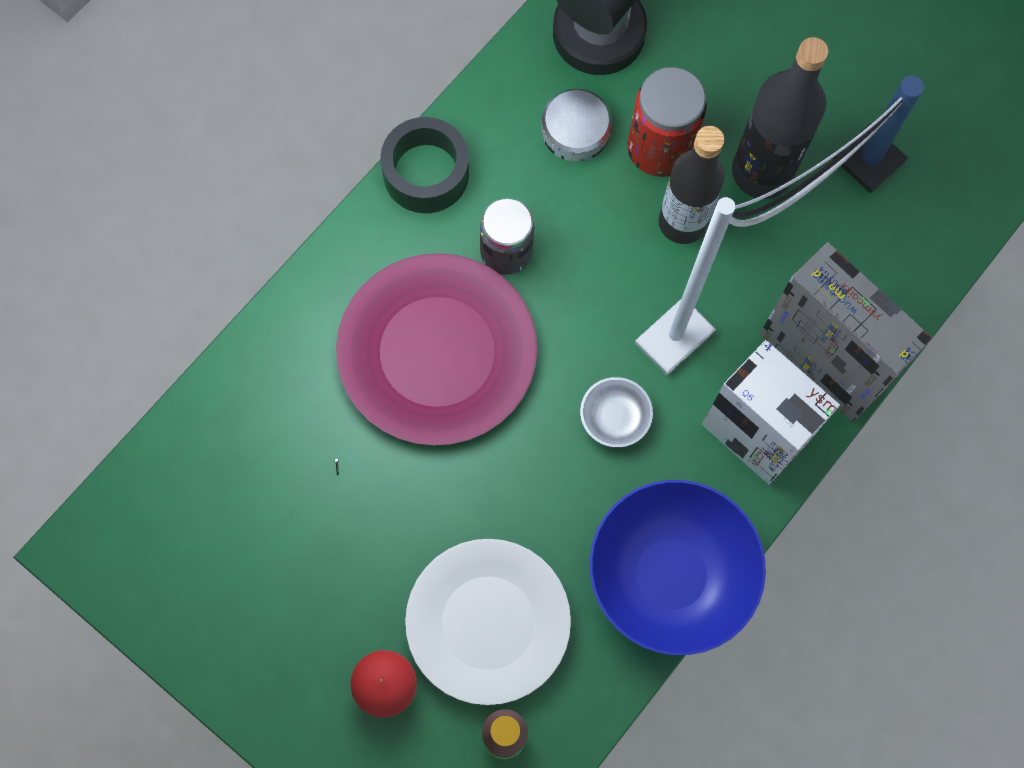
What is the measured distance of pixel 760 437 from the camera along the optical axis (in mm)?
1625

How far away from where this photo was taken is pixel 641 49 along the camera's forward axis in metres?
1.873

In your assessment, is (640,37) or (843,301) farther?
(640,37)

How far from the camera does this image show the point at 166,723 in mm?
2571

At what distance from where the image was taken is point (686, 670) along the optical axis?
260.9 centimetres

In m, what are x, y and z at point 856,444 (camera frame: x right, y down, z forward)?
(0.626, 0.110, 2.725)

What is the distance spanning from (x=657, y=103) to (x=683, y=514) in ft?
1.539

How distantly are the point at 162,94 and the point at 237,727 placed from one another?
1.606 m

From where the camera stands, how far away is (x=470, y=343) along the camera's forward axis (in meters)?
1.769

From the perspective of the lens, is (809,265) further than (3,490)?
No

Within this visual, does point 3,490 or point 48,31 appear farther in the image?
point 48,31

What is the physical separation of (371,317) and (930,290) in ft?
2.199

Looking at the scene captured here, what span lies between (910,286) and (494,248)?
50.7cm

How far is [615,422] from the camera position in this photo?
1745 mm

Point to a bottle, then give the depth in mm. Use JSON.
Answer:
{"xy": [782, 124], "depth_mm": 1645}

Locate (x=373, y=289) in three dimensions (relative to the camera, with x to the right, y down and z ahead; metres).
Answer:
(-0.164, -0.112, 1.773)

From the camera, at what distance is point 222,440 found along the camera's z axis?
5.695 ft

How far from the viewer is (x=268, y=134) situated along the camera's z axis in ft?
9.439
